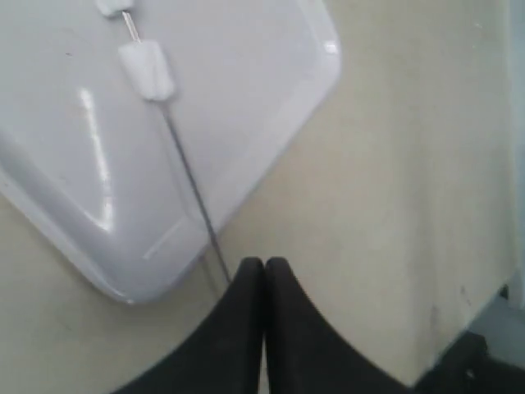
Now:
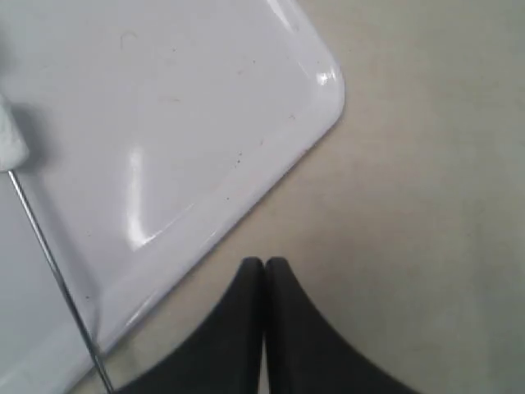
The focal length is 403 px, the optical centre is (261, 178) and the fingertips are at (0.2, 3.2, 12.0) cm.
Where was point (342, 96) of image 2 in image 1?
[340, 66]
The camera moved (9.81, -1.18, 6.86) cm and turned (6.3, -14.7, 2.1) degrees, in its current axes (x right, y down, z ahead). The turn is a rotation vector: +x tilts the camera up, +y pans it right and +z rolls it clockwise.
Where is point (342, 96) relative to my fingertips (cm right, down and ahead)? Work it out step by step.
In image 1: (340, 66)
Lens distortion: small
Without the rotation = (340, 66) rotated by (-6.3, 14.7, -2.1) degrees = (448, 100)
Disparity in x = 448 - 342 = 106 px
Pixels from centre = 448 - 261 = 187 px
Depth = (focal length · move right - pixels from centre · move ahead) / disparity = (403 · 9.81 - 187 · 6.86) / 106 = (3953.43 - 1282.82) / 106 = 2670.61 / 106 = 25.2 cm
Right of the camera = (x - centre x) · depth / focal length = (342 - 261) · 25.2 / 403 = 5.1 cm
Down from the camera = (y - centre y) · depth / focal length = (96 - 178) · 25.2 / 403 = -5.1 cm
From the fingertips = (right, down, depth) - fingertips = (5.1, -5.1, 25.2) - (0.2, 3.2, 12.0) = (4.9, -8.3, 13.2) cm
Would the fingertips close on that exact spot? no
